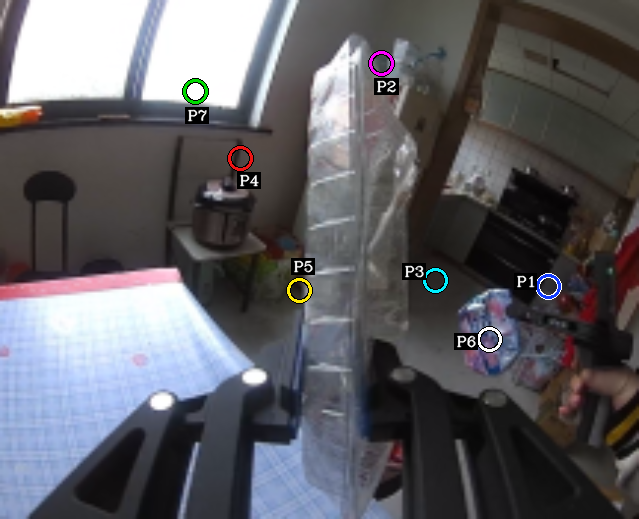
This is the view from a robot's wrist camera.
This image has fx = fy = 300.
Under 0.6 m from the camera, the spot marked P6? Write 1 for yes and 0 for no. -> 1
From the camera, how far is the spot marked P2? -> Roughly 1.33 m from the viewpoint.
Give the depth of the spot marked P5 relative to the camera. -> Roughly 1.97 m.
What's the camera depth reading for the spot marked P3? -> About 2.73 m.
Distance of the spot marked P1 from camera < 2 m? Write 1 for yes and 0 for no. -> 0
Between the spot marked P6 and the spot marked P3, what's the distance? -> About 2.55 m.
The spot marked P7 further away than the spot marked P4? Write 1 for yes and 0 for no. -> 0
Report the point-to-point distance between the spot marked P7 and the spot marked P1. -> Roughly 3.35 m.
